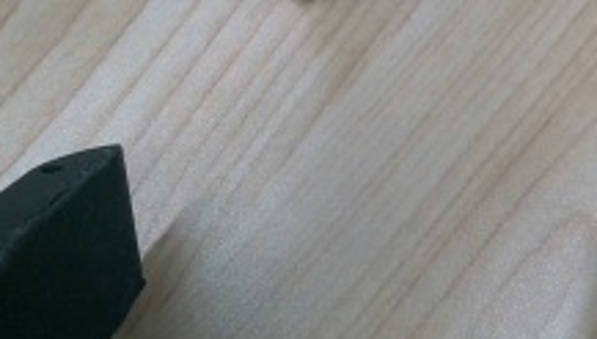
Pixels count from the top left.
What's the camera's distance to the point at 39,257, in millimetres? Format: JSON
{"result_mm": 70}
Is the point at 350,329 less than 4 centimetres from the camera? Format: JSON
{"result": false}
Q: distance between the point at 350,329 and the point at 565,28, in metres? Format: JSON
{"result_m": 0.072}
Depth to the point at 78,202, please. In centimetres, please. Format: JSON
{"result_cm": 7.8}
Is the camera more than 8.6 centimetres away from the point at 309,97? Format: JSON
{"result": true}
